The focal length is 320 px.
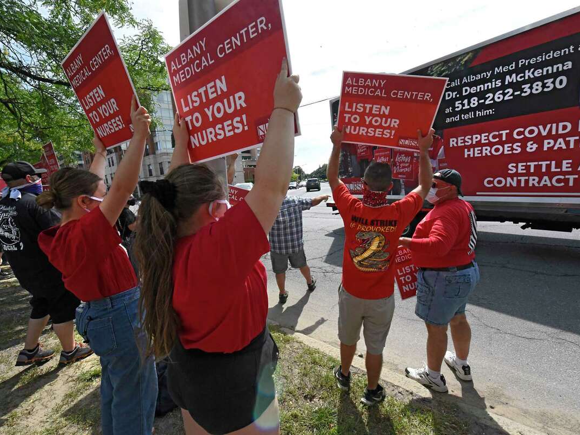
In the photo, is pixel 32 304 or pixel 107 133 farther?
pixel 32 304

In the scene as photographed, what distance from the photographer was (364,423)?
235 centimetres

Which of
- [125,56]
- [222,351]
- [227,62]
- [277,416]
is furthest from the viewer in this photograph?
[125,56]

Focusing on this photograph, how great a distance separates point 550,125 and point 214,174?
235 inches

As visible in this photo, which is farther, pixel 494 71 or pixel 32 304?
pixel 494 71

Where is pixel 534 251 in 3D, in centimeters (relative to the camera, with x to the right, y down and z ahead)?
(500, 70, 646)

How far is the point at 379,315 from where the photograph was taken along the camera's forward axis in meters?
2.48

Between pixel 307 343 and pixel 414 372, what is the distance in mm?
1133

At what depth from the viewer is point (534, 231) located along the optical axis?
8.01 metres

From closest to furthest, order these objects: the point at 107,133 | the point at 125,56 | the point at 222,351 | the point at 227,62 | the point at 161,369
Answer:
the point at 222,351
the point at 227,62
the point at 107,133
the point at 161,369
the point at 125,56

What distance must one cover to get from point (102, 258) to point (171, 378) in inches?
26.9

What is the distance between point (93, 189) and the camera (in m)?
1.92

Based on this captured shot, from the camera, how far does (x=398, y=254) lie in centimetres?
297

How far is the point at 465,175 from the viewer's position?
628 cm

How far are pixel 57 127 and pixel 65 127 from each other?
18 centimetres

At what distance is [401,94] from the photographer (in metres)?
2.57

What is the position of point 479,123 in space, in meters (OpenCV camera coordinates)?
(3.53, -1.75, 5.89)

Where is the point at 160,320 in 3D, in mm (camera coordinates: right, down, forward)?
(-480, 380, 1172)

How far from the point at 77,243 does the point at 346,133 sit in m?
2.09

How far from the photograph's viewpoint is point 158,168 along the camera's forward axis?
50.5 meters

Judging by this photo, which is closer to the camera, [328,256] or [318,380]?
[318,380]

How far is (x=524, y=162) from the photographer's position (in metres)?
5.39

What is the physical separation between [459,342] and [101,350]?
9.50 feet
